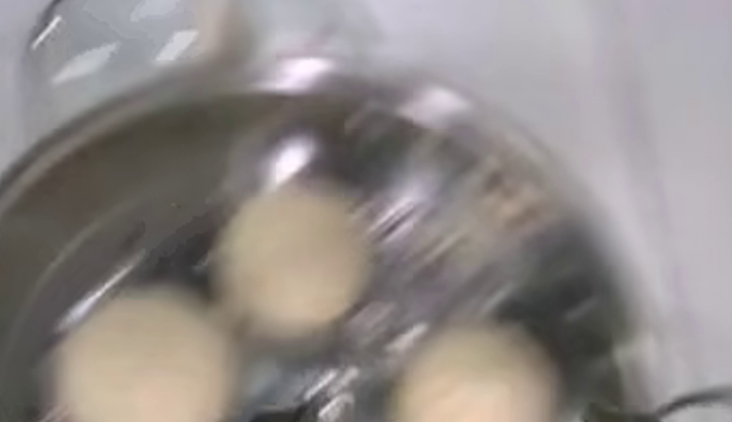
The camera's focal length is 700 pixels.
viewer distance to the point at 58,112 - 22.6 in
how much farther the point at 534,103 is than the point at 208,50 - 4.5 in
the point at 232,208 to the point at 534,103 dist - 14.2 in
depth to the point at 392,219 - 15.3 in
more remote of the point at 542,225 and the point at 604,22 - the point at 604,22
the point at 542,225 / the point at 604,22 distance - 18.3 in
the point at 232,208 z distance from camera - 15.2 in
